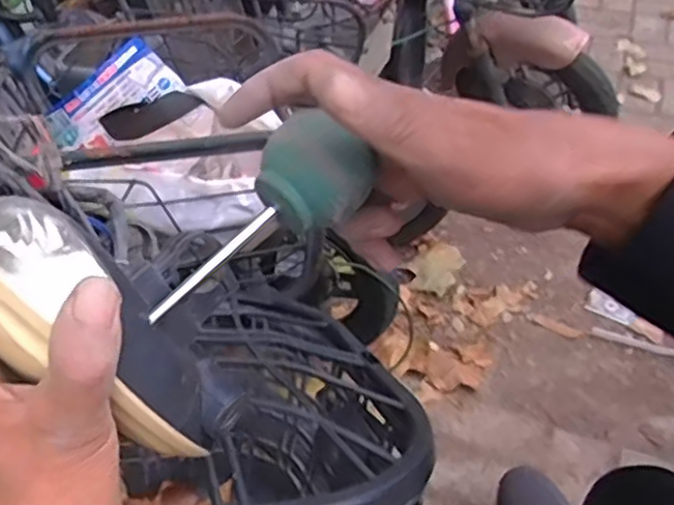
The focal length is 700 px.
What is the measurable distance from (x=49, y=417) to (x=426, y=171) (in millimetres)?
161

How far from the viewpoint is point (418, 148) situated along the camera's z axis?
0.260m

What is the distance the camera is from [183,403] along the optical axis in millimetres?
276

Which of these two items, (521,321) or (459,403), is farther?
(521,321)

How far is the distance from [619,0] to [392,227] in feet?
8.404

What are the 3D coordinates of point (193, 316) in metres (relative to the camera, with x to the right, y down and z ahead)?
(-0.060, 0.027, 0.289)

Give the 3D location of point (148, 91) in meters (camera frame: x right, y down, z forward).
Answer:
(-0.206, -0.176, 0.746)

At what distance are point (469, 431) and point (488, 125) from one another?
990mm

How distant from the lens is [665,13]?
2.382m

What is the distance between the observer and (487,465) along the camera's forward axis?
3.766 feet

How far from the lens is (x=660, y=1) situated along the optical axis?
2435mm

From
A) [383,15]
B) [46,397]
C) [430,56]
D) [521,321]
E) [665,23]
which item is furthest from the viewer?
[665,23]

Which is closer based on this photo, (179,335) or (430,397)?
(179,335)

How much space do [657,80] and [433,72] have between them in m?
0.642

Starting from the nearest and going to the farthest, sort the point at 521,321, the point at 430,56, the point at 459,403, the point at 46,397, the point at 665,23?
the point at 46,397 < the point at 459,403 < the point at 521,321 < the point at 430,56 < the point at 665,23

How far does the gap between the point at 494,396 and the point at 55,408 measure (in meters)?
1.097

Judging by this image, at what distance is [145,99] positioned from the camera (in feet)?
2.448

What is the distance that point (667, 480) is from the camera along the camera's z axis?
0.555 m

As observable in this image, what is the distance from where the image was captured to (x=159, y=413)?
10.45 inches

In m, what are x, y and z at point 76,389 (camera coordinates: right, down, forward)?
(-0.086, 0.045, 0.226)

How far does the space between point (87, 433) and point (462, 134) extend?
0.173m

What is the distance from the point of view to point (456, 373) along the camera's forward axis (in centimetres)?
126.2
